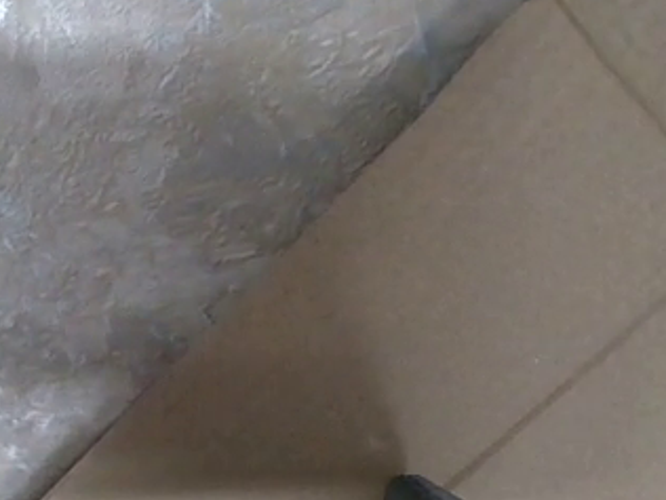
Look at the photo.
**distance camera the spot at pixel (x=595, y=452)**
Along the camera's viewing axis, the spot at pixel (x=595, y=452) is 16.0 centimetres out.

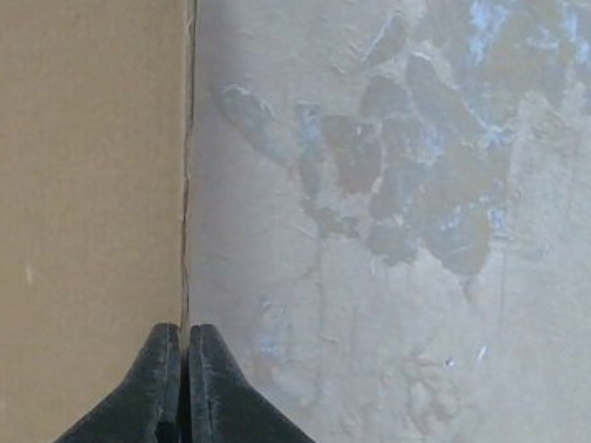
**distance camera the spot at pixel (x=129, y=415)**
Along the camera's viewing axis, the spot at pixel (x=129, y=415) is 9.0 centimetres out.

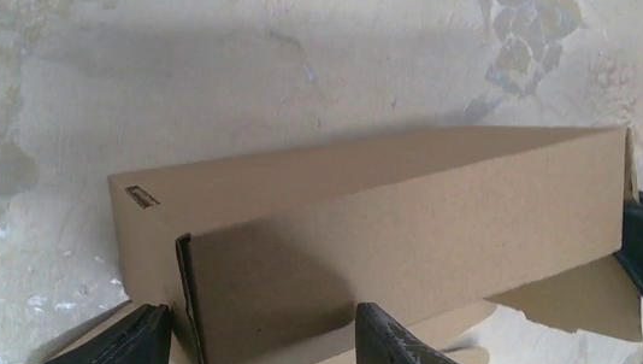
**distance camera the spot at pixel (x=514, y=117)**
Along the camera's viewing axis, the spot at pixel (x=514, y=117) is 32.4 centimetres out.

